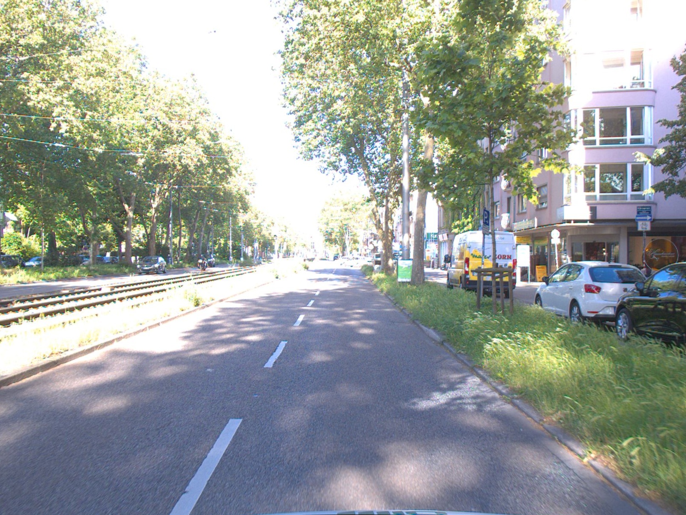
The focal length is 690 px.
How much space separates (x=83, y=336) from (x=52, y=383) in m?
2.92

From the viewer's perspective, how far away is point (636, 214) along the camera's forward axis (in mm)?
34122

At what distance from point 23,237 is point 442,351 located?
3010 inches

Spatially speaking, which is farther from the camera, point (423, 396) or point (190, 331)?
point (190, 331)

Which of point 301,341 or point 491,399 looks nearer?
point 491,399

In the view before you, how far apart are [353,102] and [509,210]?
68.8 feet

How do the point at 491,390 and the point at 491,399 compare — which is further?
the point at 491,390

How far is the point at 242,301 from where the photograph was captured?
22489 mm

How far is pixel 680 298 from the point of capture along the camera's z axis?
34.8 ft

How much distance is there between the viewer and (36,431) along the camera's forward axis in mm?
6000

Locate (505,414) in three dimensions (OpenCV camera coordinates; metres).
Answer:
(1.57, 1.44, 6.67)

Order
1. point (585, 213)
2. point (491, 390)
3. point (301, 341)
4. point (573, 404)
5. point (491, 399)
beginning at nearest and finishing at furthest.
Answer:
point (573, 404) < point (491, 399) < point (491, 390) < point (301, 341) < point (585, 213)

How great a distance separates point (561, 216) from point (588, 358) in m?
29.9

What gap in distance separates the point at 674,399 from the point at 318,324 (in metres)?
10.1

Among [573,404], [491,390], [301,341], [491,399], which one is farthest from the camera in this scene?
[301,341]

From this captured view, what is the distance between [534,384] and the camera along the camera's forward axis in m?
7.45

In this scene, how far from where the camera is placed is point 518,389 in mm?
7718

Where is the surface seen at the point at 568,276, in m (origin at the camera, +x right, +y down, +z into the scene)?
(5.16, 0.40, 15.77)

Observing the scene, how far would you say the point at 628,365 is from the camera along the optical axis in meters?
8.05

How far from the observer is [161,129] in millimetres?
60517

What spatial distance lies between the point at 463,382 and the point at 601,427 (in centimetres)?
286

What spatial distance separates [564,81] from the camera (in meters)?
14.0

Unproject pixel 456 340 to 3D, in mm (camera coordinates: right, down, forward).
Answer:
(1875, 1313, 11415)
